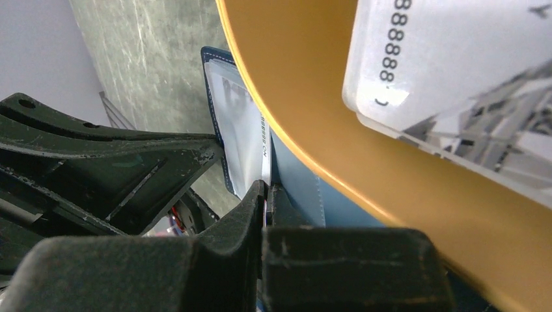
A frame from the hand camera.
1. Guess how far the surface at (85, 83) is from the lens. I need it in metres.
0.508 metres.
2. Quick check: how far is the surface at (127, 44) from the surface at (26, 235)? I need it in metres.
0.205 metres.
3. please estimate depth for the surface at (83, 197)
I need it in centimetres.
16.0 centimetres.
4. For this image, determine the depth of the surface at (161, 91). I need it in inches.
10.0 inches.
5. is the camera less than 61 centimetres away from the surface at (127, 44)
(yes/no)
Yes.
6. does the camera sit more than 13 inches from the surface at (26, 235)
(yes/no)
No.
